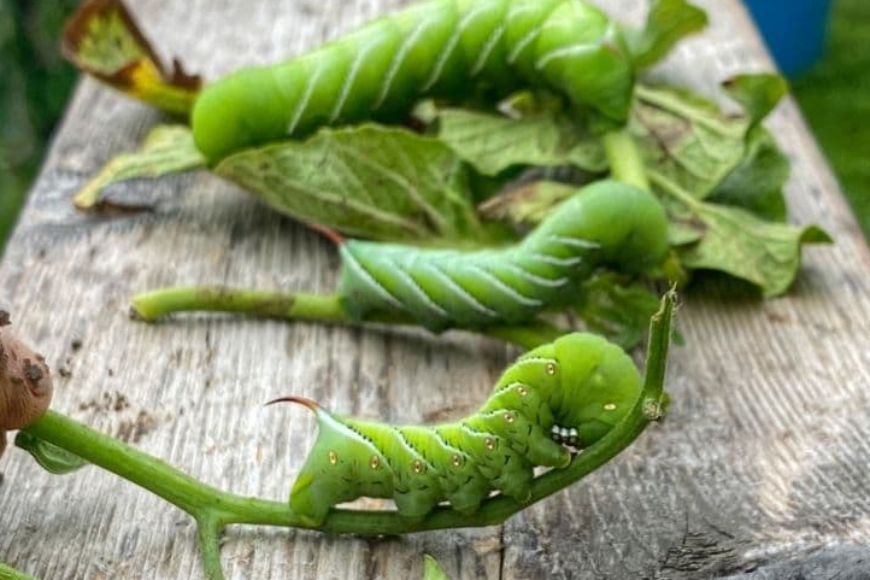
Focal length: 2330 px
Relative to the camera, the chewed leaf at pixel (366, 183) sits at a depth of 47 cm.
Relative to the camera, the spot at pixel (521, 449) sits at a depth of 38 cm.
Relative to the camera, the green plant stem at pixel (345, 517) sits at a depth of 39 cm.
